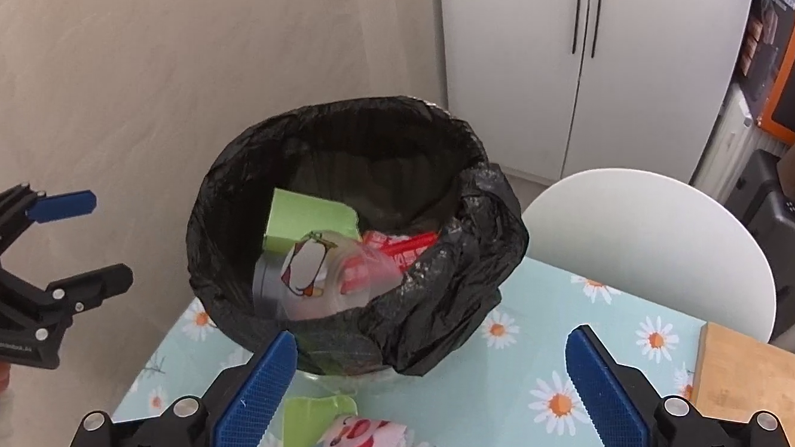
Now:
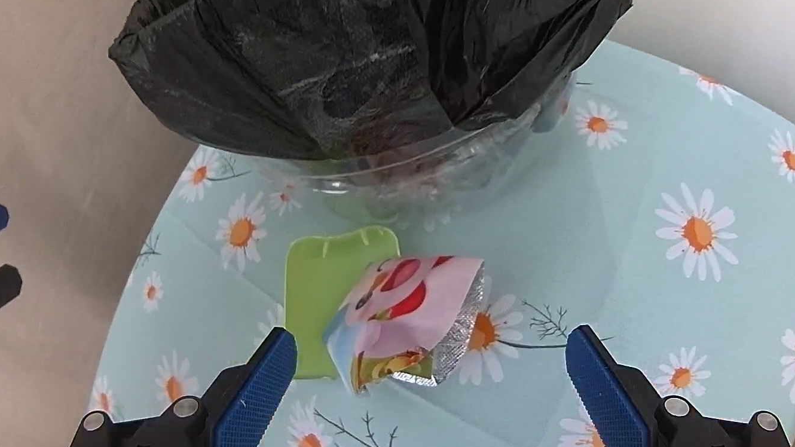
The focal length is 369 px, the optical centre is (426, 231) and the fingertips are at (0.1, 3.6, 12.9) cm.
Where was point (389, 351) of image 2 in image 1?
out of view
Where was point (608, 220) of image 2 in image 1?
[495, 398]
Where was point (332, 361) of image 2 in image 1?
out of view
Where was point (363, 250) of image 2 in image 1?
[333, 409]
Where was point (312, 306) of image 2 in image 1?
[299, 438]
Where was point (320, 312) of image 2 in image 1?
[304, 442]
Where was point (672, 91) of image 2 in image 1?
[561, 298]
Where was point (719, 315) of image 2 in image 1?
out of view
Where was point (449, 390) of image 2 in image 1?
out of view
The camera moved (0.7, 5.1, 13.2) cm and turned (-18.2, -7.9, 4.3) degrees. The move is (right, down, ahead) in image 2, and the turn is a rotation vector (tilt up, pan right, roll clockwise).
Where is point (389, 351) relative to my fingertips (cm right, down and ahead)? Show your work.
Same point in image 1: out of view, so can't triangulate
Depth ≈ 14.4 cm
Right of the camera ≈ -1.5 cm
Down from the camera ≈ 4.9 cm
From the fingertips = (right, down, depth) - fingertips = (-1.5, 4.9, 14.4) - (0.1, 3.6, 12.9) = (-1.6, 1.3, 1.5) cm
Would the fingertips close on that exact spot? maybe
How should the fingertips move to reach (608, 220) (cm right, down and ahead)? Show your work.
Same point in image 1: (495, 398)
Lens distortion: too large to triangulate
Depth ≈ 20.8 cm
Right of the camera ≈ 11.3 cm
Down from the camera ≈ -0.7 cm
From the fingertips = (right, down, depth) - fingertips = (11.3, -0.7, 20.8) - (0.1, 3.6, 12.9) = (11.2, -4.3, 7.9) cm
Would the fingertips close on that exact spot? no
